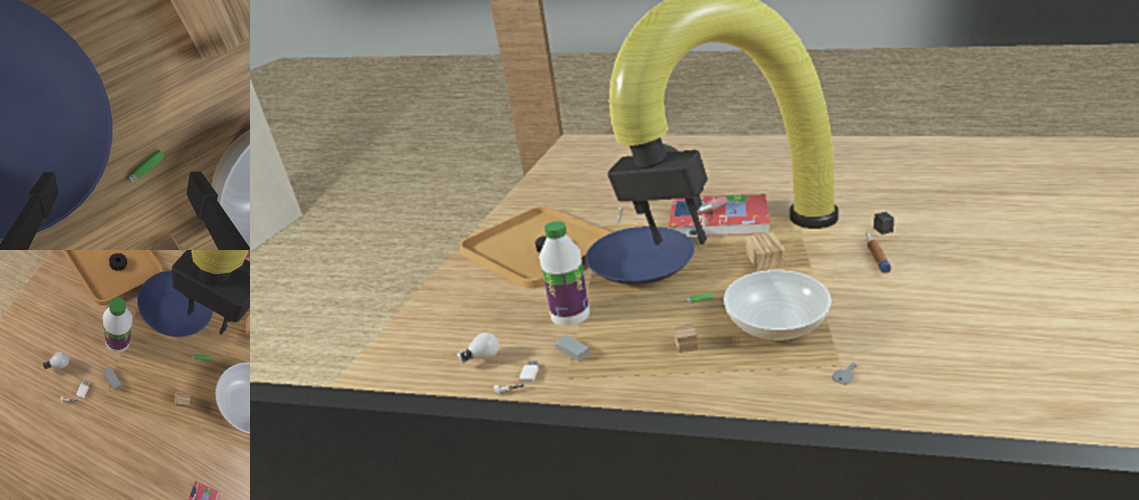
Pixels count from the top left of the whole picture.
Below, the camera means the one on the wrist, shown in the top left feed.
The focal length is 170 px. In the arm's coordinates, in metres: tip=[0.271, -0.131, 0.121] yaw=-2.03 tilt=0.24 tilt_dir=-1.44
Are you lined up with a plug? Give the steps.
Plug: pixel (146, 165)
Where the gripper would land: (105, 140)
Gap right in the image ≈ 0.040 m
Gap up in the image ≈ -0.028 m
Image right, in the arm's axes = (cos(yaw), sin(yaw)) = (cos(-2.03), sin(-2.03)) = (-0.443, -0.896)
Image up, in the arm's axes = (-sin(yaw), cos(yaw)) = (0.896, -0.443)
Move = gap right * image right + gap up * image up = 0.040 * (-0.443, -0.896) + (-0.028) * (0.896, -0.443) = (-0.043, -0.023) m
New position = tip + move = (0.271, -0.131) + (-0.043, -0.023) = (0.228, -0.154) m
Distance to move = sqrt((-0.043)^2 + (-0.023)^2) = 0.049 m
Lined up (within 0.02 m)? 0.049 >= 0.02, so no
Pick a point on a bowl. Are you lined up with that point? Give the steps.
Bowl: pixel (20, 117)
Where the gripper would land: (105, 140)
Gap right in the image ≈ -0.074 m
Gap up in the image ≈ 0.027 m
Image right, in the arm's axes = (cos(yaw), sin(yaw)) = (cos(-2.03), sin(-2.03)) = (-0.443, -0.896)
Image up, in the arm's axes = (-sin(yaw), cos(yaw)) = (0.896, -0.443)
Move = gap right * image right + gap up * image up = -0.074 * (-0.443, -0.896) + 0.027 * (0.896, -0.443) = (0.057, 0.054) m
New position = tip + move = (0.271, -0.131) + (0.057, 0.054) = (0.328, -0.077) m
Distance to move = sqrt(0.057^2 + 0.054^2) = 0.079 m
Lined up (within 0.02 m)? 0.079 >= 0.02, so no
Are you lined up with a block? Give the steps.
Block: pixel (221, 22)
Where the gripper would land: (105, 140)
Gap right in the image ≈ 0.086 m
Gap up in the image ≈ 0.098 m
Image right, in the arm's axes = (cos(yaw), sin(yaw)) = (cos(-2.03), sin(-2.03)) = (-0.443, -0.896)
Image up, in the arm's axes = (-sin(yaw), cos(yaw)) = (0.896, -0.443)
Move = gap right * image right + gap up * image up = 0.086 * (-0.443, -0.896) + 0.098 * (0.896, -0.443) = (0.050, -0.120) m
New position = tip + move = (0.271, -0.131) + (0.050, -0.120) = (0.321, -0.251) m
Distance to move = sqrt(0.050^2 + (-0.120)^2) = 0.130 m
Lined up (within 0.02 m)? 0.130 >= 0.02, so no
